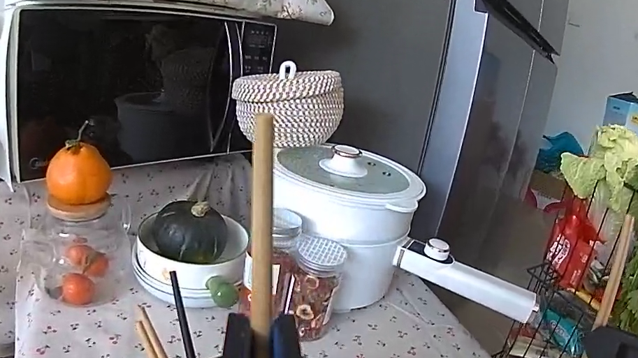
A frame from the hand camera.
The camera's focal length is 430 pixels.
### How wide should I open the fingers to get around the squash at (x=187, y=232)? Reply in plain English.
That'd be about 9.8 centimeters.

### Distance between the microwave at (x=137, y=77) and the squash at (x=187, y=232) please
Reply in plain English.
My estimate is 24.9 centimeters.

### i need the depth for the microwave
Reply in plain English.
Close to 59.2 centimeters.

